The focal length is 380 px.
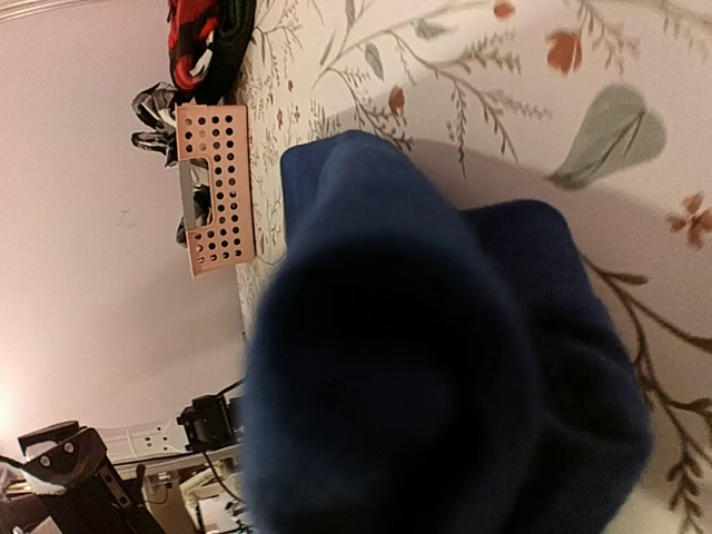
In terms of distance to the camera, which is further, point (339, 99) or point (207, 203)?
point (207, 203)

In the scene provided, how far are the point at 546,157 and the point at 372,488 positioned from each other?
0.09 meters

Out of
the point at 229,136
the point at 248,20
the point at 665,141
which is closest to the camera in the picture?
the point at 665,141

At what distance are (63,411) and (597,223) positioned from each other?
3.127 ft

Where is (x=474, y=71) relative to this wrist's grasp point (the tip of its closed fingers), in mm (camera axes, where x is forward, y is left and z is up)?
(8, -34, 111)

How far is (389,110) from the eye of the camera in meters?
0.15

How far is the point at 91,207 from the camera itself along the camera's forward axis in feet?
1.92

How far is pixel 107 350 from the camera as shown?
0.65 m

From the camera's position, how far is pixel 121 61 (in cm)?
54.5

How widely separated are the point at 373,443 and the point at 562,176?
7.5cm

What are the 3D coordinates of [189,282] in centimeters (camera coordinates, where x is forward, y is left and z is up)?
(70.7, 33.6, -3.4)

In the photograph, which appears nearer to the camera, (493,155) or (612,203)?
(612,203)

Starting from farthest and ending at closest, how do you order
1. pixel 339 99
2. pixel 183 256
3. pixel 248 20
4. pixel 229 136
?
pixel 183 256 > pixel 229 136 > pixel 248 20 > pixel 339 99

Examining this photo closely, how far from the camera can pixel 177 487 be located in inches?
38.13

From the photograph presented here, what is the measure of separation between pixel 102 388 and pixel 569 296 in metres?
0.88

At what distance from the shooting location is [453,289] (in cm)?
6.9

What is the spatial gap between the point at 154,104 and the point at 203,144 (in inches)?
6.02

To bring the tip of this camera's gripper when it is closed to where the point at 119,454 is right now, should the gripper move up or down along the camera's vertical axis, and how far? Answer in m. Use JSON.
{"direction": "down", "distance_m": 0.248}

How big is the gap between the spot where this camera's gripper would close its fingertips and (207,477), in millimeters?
1500

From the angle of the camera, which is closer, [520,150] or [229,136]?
[520,150]

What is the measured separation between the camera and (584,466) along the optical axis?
0.06 m

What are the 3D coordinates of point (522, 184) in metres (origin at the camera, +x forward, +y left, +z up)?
(0.095, -0.045, 0.022)

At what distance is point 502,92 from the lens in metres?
0.09

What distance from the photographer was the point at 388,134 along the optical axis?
151 millimetres

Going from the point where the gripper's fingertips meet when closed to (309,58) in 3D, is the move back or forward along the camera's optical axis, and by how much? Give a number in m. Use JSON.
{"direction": "forward", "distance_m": 0.119}

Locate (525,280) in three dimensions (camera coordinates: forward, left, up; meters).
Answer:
(0.084, -0.039, -0.004)
